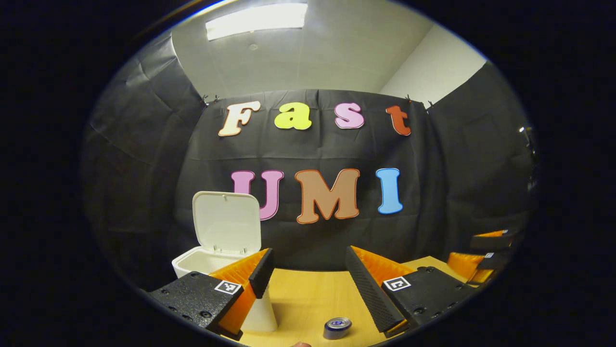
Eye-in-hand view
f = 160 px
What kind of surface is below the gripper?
A light wooden tabletop

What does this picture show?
A fisheye view of a black-and-orange gripper over a table with an open white bin and a small dark round object, in front of a black backdrop with colourful letters.

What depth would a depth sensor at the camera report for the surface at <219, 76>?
53.0 in

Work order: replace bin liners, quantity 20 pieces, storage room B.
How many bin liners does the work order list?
The work order lists 20 pieces.

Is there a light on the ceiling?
Yes, it's lit.

